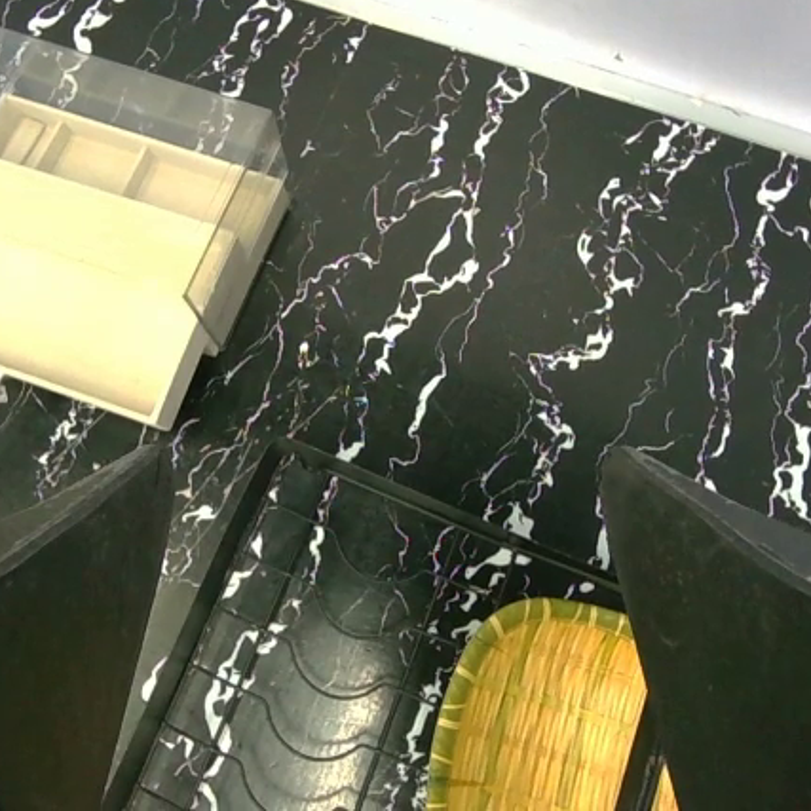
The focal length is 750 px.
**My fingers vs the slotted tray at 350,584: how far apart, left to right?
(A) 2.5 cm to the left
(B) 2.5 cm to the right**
(A) 2.5 cm to the left

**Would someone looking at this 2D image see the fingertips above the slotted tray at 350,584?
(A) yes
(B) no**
(A) yes

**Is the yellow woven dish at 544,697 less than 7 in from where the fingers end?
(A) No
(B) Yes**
(A) No

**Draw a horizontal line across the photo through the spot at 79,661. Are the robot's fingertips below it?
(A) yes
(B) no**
(B) no

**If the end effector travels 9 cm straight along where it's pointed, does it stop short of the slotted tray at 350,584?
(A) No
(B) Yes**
(B) Yes

